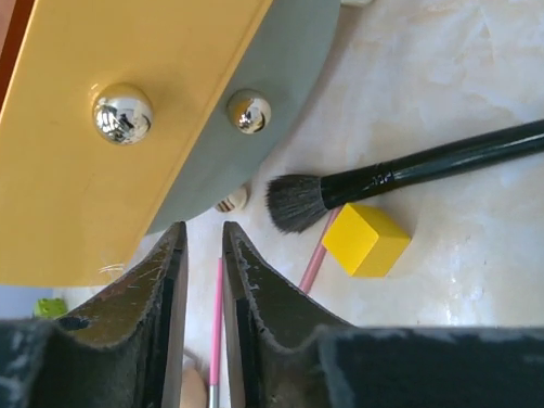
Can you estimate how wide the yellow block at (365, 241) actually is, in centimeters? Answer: around 3.5 centimeters
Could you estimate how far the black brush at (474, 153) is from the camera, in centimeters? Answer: around 19.4 centimeters
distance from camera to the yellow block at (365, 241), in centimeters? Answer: around 21.3 centimeters
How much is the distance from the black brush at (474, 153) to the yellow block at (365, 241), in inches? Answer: around 2.3 inches
